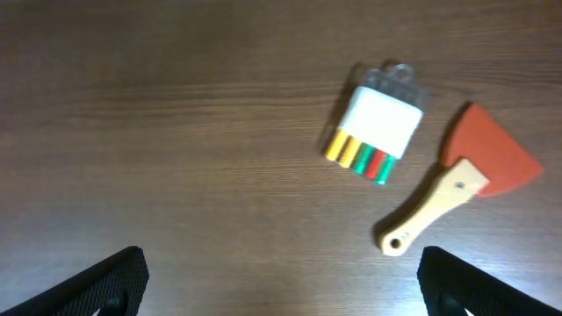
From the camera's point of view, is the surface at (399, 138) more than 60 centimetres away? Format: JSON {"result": false}
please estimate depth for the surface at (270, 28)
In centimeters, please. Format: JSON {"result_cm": 34.1}
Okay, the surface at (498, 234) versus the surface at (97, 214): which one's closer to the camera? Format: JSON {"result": "surface at (498, 234)"}
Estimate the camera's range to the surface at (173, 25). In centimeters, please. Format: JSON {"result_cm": 35.5}
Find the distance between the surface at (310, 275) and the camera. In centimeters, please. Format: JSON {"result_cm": 32.2}
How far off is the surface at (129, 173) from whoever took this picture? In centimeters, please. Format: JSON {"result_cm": 35.2}
